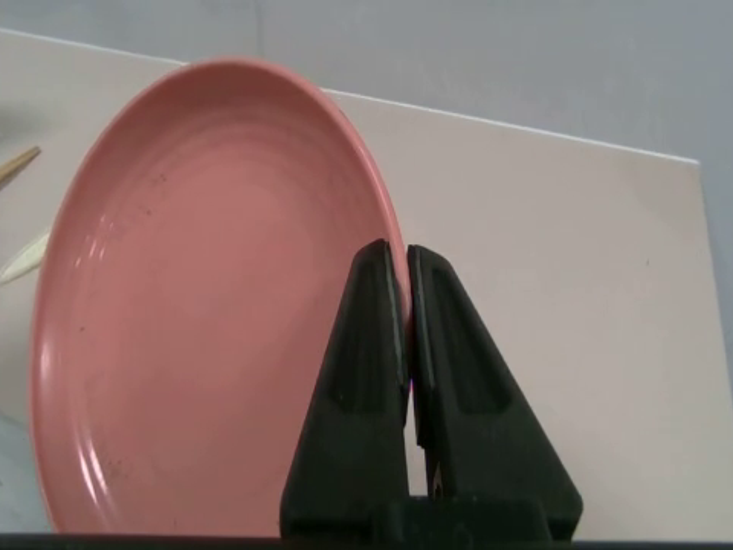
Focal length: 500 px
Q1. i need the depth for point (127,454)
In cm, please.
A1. 17.1

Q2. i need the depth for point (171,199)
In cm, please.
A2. 17.5

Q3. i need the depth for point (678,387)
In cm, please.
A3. 39.7

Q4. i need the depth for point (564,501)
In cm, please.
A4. 6.6

